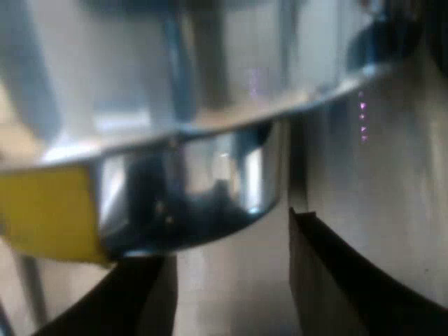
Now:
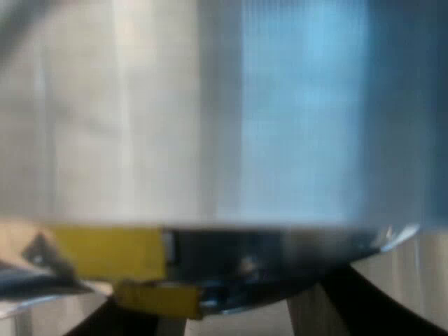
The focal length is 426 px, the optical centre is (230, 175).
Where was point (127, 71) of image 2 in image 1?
out of view
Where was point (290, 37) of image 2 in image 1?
out of view
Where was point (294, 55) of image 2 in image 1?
out of view
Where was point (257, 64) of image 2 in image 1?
out of view
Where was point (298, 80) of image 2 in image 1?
out of view
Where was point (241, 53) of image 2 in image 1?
out of view
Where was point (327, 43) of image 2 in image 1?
out of view
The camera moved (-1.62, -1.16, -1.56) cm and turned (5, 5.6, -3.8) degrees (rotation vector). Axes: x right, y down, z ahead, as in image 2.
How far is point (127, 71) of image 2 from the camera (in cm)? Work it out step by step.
Match in image 1: out of view, so can't triangulate
Depth ≈ 14.7 cm
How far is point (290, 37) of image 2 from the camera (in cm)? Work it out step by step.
Match in image 1: out of view, so can't triangulate
Depth ≈ 14.6 cm
